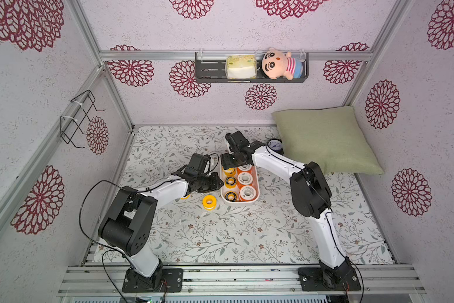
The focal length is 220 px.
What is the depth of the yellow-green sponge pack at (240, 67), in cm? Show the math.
Opposite edges: (225, 67), (256, 67)
Real span ≈ 12.9 cm
Apparent span = 256 - 225 = 31 px
Depth = focal length · real span / apparent span = 220 · 12.9 / 31 = 91.5 cm
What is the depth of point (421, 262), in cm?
75.9
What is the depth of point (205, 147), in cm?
114.1
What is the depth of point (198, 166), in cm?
74.4
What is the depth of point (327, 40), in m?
0.924
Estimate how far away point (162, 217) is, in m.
0.901
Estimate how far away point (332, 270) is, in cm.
64.9
